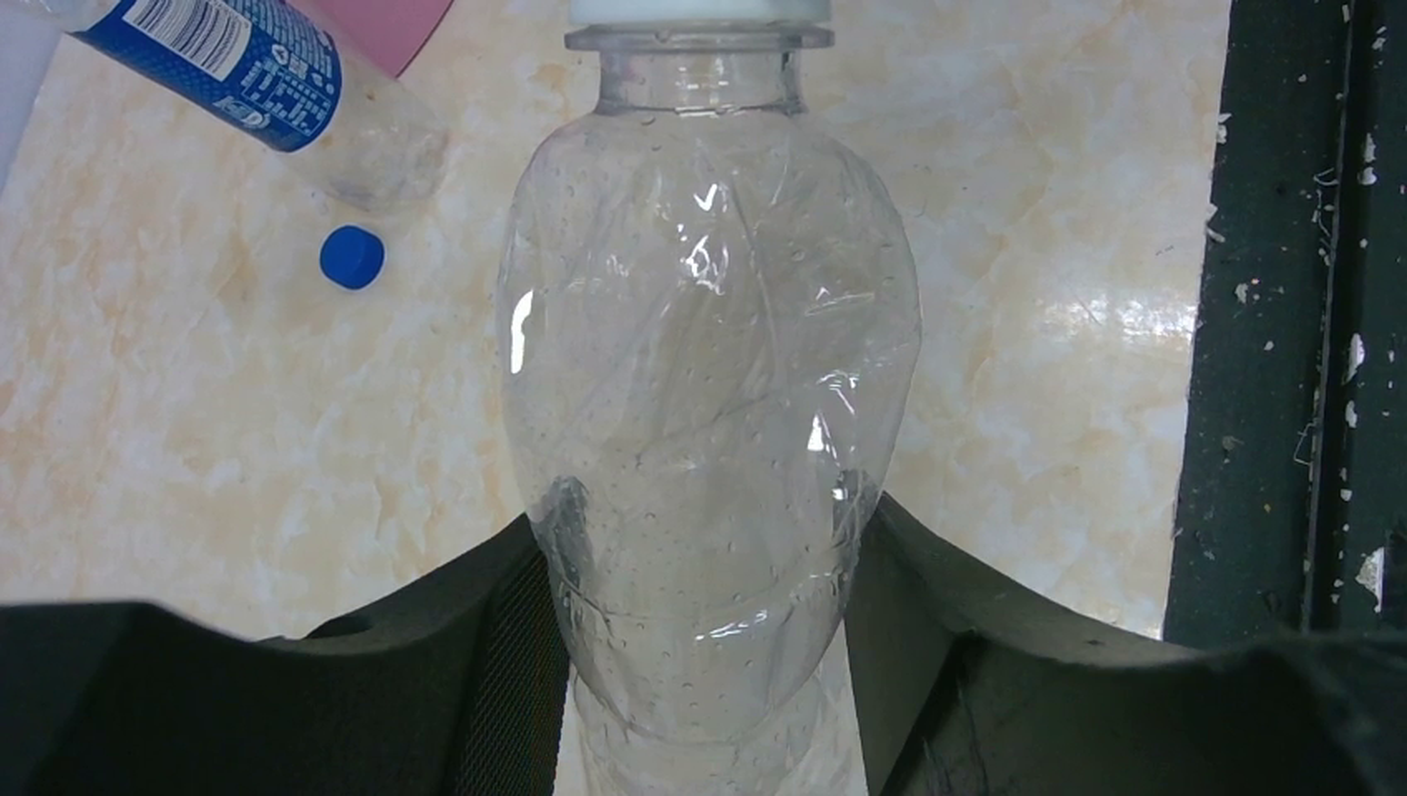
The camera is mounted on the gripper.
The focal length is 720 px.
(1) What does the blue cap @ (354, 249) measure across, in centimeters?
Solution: 3.1
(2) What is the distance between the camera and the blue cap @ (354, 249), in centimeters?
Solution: 34.7
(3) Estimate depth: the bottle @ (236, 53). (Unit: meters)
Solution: 0.255
